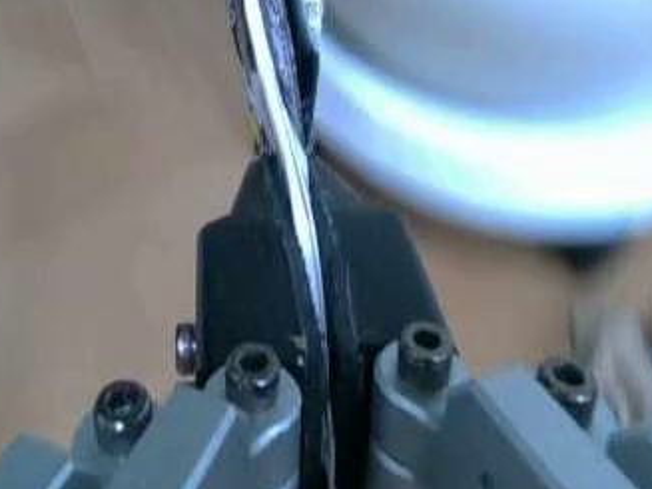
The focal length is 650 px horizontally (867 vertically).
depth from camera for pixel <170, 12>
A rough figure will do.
Estimated at 26 inches.

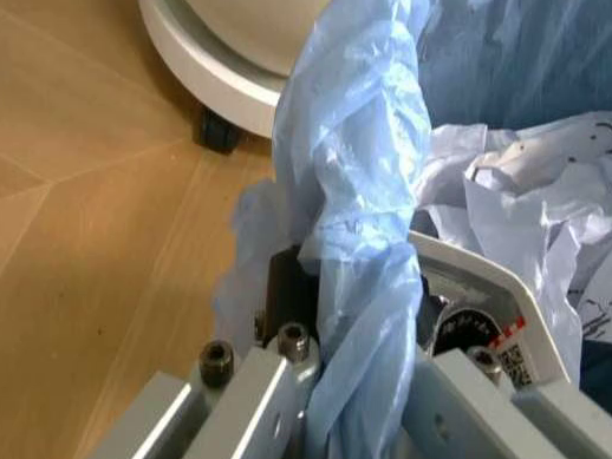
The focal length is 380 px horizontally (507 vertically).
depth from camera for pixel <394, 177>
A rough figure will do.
Estimated at 4 inches.

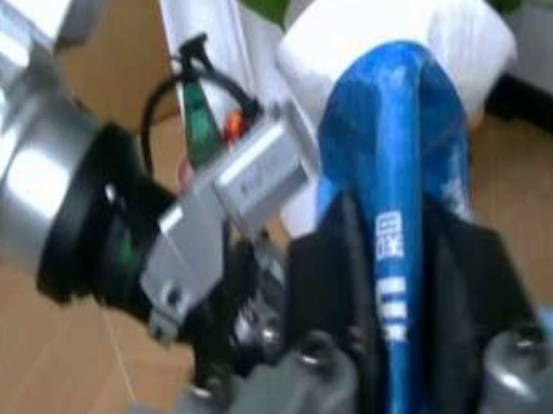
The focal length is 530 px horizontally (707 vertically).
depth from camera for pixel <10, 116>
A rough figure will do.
Estimated at 9 inches.

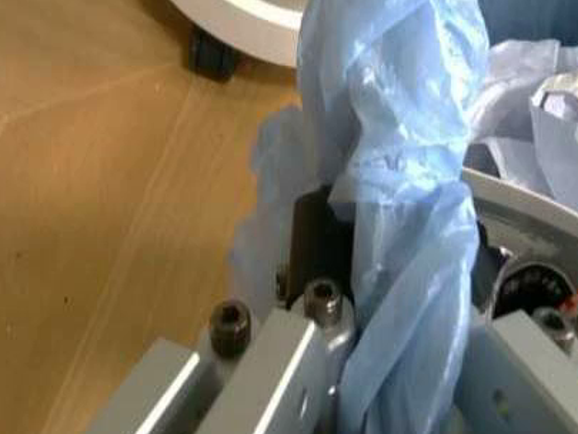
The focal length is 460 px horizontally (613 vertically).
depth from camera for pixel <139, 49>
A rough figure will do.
Estimated at 19 inches.

